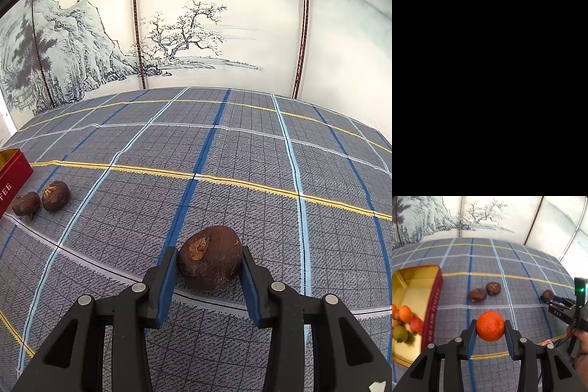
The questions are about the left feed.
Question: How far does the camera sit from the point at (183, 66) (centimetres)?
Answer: 46.9 cm.

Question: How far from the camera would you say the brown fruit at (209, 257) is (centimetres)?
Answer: 9.6 cm.

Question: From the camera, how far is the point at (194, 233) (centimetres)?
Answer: 13.8 cm.

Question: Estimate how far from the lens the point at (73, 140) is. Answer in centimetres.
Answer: 26.6 cm.

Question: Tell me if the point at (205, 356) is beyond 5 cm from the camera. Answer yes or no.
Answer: Yes.

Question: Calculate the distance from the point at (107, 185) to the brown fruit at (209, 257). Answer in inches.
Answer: 5.5 in.

